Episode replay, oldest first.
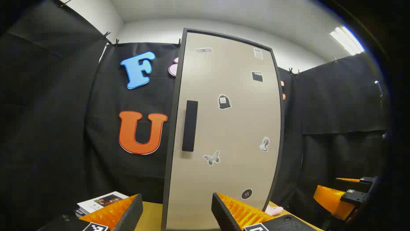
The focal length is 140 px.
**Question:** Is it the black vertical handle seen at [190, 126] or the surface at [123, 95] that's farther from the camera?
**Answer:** the surface at [123, 95]

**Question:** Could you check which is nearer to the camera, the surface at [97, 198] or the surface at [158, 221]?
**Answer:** the surface at [97, 198]

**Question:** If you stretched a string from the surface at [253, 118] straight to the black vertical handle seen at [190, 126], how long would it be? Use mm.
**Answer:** roughly 200 mm

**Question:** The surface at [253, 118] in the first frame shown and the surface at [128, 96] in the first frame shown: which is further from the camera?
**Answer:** the surface at [128, 96] in the first frame shown

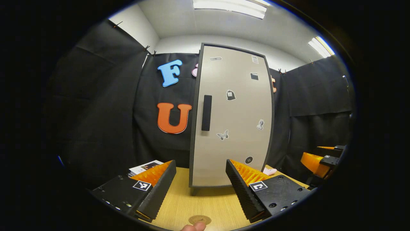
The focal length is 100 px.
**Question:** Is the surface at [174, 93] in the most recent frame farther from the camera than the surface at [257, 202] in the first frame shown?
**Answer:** yes

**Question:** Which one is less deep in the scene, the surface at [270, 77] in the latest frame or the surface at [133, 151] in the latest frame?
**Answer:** the surface at [270, 77] in the latest frame

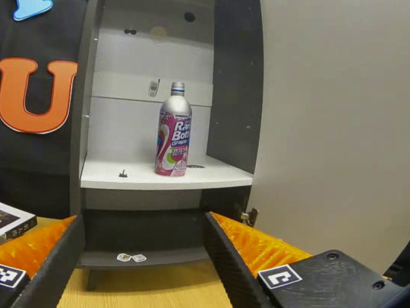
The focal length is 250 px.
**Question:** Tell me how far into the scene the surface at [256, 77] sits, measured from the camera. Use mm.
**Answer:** roughly 484 mm

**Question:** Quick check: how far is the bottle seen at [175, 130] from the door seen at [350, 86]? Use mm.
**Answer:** roughly 306 mm

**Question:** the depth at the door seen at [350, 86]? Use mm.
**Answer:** roughly 286 mm

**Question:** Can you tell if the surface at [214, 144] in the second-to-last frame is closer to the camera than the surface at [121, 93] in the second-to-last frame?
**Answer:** yes

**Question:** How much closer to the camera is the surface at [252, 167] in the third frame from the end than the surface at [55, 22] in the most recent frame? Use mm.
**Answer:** 230 mm

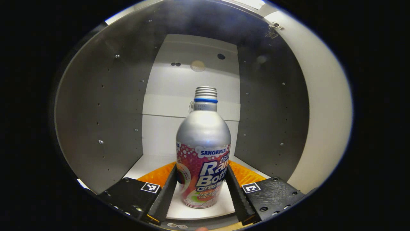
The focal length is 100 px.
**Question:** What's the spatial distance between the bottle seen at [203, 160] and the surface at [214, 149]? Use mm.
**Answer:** roughly 15 mm

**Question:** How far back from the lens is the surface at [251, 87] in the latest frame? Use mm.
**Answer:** roughly 289 mm

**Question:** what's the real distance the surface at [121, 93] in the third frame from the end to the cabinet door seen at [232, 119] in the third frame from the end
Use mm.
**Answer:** roughly 862 mm

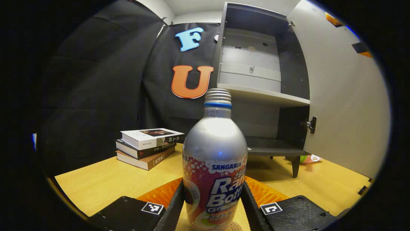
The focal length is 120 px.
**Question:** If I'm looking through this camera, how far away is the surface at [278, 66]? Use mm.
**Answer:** roughly 547 mm

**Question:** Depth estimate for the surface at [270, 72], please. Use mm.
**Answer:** roughly 546 mm

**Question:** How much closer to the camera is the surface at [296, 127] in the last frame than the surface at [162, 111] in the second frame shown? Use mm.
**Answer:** 457 mm

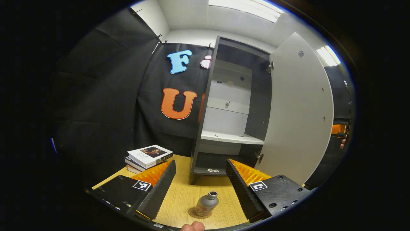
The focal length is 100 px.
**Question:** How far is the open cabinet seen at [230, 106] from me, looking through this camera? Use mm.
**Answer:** roughly 672 mm

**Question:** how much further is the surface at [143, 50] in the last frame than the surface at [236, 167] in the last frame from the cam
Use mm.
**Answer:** roughly 550 mm

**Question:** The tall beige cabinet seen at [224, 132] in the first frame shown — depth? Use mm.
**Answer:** roughly 396 mm

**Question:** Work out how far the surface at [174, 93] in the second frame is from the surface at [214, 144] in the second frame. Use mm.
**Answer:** roughly 686 mm

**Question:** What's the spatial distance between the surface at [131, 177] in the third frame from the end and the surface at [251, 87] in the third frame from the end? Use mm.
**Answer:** roughly 428 mm

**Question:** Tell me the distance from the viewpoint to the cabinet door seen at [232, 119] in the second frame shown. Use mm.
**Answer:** roughly 394 mm

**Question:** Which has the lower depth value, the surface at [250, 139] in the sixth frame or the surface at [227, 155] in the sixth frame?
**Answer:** the surface at [250, 139] in the sixth frame

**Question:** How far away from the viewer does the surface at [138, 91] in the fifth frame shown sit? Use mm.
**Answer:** roughly 770 mm

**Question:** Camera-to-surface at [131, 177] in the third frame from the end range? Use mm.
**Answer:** roughly 147 mm

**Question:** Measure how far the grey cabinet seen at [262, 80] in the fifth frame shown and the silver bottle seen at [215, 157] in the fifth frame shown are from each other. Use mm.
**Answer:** roughly 596 mm

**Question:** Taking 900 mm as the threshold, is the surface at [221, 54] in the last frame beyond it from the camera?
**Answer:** no

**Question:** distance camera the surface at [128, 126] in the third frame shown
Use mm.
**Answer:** roughly 593 mm

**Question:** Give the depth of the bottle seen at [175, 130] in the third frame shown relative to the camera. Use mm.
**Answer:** roughly 434 mm

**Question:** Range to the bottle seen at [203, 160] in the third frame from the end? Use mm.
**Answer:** roughly 83 mm

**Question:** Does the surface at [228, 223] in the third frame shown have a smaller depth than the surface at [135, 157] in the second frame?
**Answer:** yes

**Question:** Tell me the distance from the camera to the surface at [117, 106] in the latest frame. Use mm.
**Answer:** roughly 564 mm

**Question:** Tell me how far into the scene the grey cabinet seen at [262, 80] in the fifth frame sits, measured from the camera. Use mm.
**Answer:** roughly 550 mm

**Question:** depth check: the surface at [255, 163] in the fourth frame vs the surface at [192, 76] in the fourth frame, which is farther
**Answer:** the surface at [192, 76] in the fourth frame

